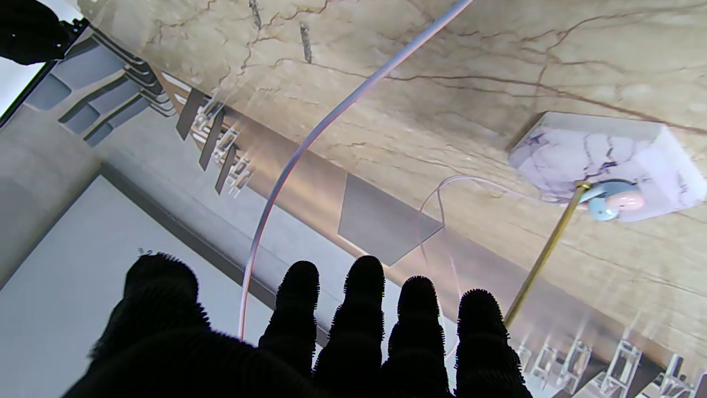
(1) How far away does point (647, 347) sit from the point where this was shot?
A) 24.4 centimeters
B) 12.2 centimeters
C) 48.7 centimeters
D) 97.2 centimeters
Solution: C
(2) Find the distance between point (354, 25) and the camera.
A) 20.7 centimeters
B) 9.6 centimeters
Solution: A
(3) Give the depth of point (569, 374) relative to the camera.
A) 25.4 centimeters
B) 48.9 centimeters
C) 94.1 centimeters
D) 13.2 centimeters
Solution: B
